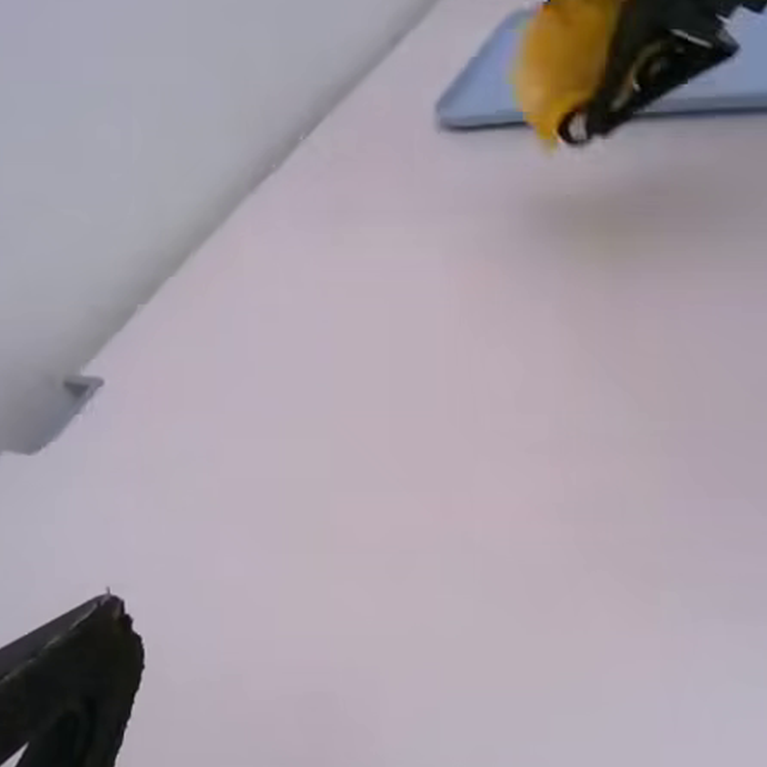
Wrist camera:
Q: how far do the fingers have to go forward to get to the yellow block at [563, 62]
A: around 31.8 centimetres
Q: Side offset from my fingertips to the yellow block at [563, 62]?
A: 5.6 centimetres to the right
